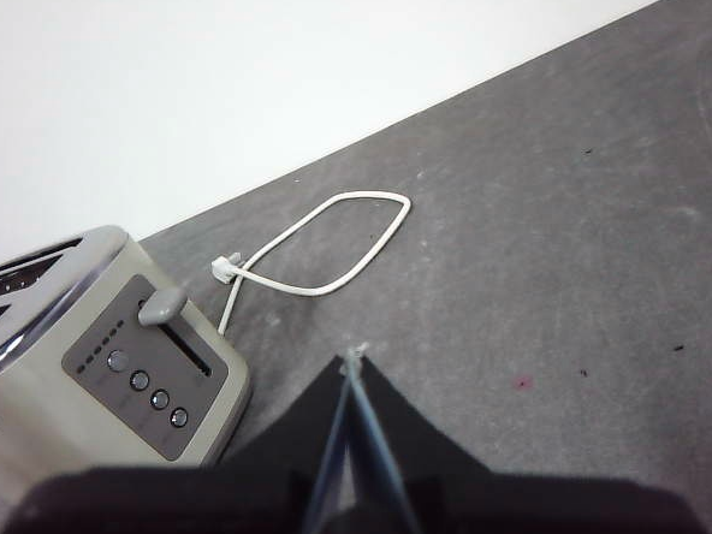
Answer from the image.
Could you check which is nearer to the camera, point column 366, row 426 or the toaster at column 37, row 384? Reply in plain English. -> It's point column 366, row 426.
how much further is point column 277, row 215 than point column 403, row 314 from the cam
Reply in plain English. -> 29.1 centimetres.
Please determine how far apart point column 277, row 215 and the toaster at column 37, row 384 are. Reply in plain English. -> About 45.2 centimetres, straight-line.
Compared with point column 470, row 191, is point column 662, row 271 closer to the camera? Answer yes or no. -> yes
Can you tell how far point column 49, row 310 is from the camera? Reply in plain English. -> The camera is 33.1 centimetres from point column 49, row 310.
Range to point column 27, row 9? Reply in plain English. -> Maybe 72.2 centimetres.
